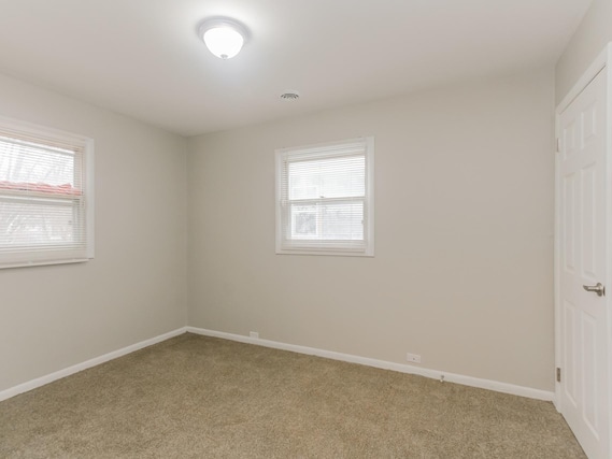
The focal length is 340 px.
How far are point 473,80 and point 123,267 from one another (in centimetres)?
378

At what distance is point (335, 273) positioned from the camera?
3485mm

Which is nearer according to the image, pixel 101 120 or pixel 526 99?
pixel 526 99

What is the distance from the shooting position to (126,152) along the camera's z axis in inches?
141

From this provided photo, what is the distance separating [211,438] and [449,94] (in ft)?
10.5

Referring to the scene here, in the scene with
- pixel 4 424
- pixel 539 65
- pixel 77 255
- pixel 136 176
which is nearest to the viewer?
pixel 4 424

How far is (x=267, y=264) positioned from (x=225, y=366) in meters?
1.14

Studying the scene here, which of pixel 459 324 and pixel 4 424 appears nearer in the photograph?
pixel 4 424

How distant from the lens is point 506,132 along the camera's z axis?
279cm

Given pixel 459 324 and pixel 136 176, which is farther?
pixel 136 176

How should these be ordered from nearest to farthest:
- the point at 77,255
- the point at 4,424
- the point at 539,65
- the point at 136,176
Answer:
the point at 4,424, the point at 539,65, the point at 77,255, the point at 136,176

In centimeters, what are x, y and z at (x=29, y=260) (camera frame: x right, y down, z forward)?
(-231, 26, 274)

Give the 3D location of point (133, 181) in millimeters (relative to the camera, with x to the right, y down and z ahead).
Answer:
(-1895, -532, 3666)

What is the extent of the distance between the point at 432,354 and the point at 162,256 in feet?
10.2

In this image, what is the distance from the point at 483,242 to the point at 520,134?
2.89ft

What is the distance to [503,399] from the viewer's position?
2.66m

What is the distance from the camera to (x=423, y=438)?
2.17 metres

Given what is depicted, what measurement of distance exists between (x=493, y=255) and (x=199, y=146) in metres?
3.45

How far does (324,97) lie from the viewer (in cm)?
318

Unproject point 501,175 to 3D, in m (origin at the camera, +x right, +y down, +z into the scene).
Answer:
(1.56, -0.43, 2.80)

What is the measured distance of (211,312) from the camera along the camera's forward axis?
4217 mm

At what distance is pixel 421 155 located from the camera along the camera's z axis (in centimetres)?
309

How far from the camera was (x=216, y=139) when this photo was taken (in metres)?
4.16
